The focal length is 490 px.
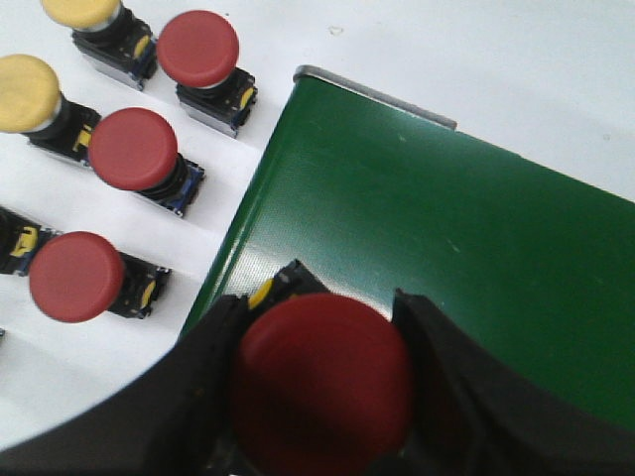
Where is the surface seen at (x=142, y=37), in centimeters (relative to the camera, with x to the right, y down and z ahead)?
(-9.5, -9.7, 26.5)

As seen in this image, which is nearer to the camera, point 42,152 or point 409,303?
point 409,303

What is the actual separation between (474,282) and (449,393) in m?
0.138

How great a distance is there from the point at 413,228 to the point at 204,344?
0.140m

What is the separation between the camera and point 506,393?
0.252ft

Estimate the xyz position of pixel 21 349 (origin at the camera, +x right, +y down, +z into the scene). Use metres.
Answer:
(-0.164, 0.074, 0.270)

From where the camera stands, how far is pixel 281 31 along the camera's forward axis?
1.015 feet

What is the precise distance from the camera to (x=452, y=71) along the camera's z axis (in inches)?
12.10

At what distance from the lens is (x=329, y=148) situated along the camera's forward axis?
0.223m

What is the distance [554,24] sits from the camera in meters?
0.316

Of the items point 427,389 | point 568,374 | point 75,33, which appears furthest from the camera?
point 75,33

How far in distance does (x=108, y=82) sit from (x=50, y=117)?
78 millimetres

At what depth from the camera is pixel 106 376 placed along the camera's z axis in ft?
0.881

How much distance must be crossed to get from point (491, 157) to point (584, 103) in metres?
0.126

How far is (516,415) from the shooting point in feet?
0.230

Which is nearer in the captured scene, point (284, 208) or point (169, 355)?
point (169, 355)

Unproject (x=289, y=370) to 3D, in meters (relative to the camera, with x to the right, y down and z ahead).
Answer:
(-0.006, 0.030, 0.096)

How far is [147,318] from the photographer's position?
10.82 inches

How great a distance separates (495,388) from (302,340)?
0.121 feet

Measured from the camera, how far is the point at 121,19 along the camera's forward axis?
25.1 cm

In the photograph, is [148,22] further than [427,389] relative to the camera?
Yes

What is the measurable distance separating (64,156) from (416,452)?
0.785 ft

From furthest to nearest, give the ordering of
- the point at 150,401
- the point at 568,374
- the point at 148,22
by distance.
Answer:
the point at 148,22, the point at 568,374, the point at 150,401
